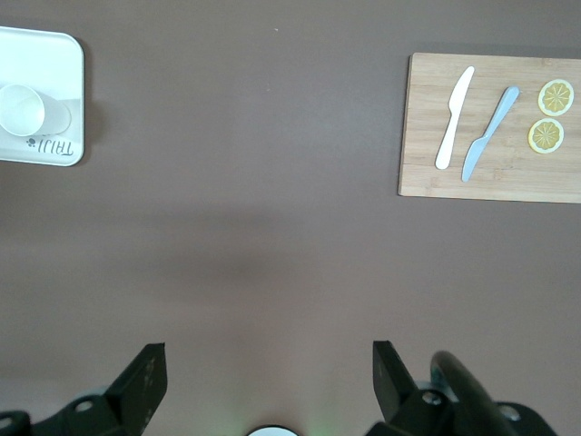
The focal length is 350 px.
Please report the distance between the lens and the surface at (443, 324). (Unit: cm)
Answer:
66.7 cm
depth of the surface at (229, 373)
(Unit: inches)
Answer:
27.0 in
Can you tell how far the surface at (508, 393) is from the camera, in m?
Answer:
0.689 m
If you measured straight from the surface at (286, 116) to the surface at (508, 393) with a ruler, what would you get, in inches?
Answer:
27.1 in
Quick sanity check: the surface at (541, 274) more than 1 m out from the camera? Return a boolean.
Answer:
false
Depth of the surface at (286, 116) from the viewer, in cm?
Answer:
60.7 cm
